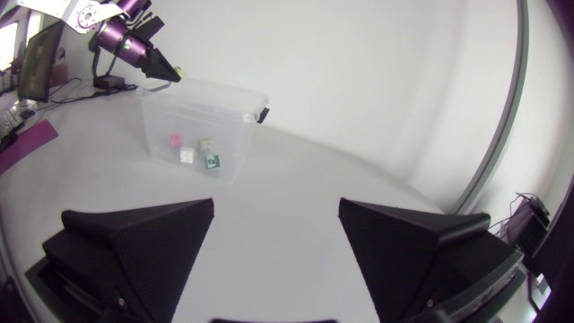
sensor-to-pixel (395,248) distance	60 millimeters
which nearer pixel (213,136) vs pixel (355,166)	pixel (213,136)
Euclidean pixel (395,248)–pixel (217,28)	870 millimeters
